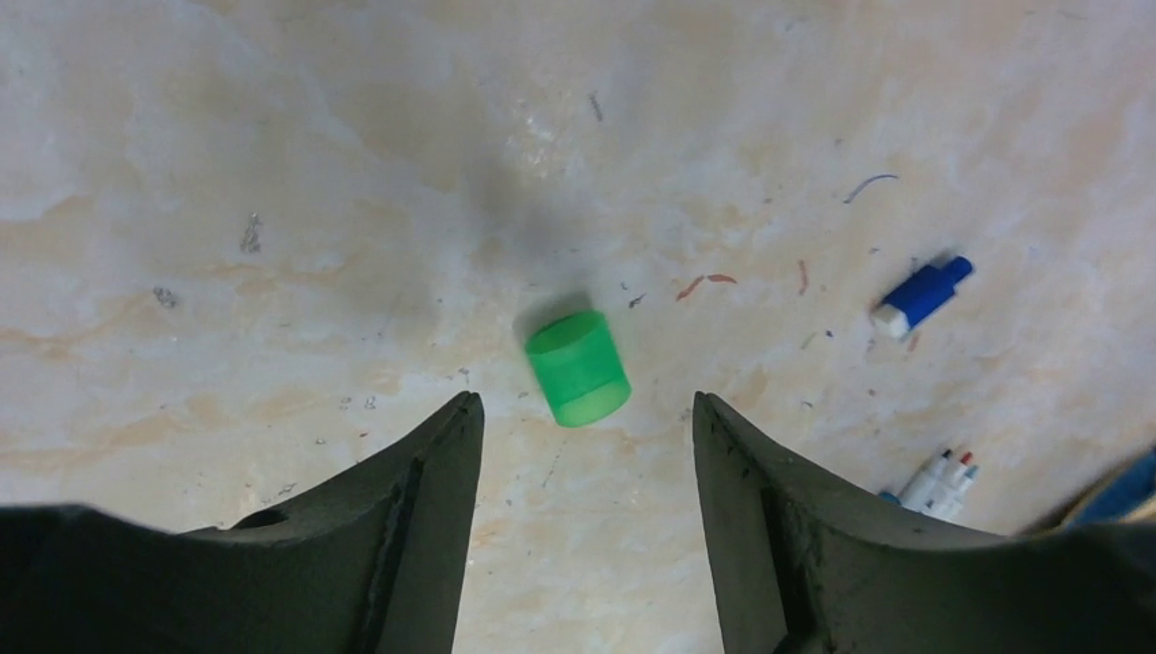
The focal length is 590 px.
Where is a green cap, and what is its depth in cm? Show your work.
Position in the image: (571, 353)
Endpoints: (560, 321), (599, 418)
Span in the image = √((599 − 560)² + (418 − 321)²) = 105 px
True span ≈ 3.3 cm
Depth = focal length × true span / span in the image = 590 × 3.3 / 105 = 18.5 cm
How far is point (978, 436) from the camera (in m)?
0.31
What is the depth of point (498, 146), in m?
0.15
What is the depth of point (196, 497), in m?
0.17
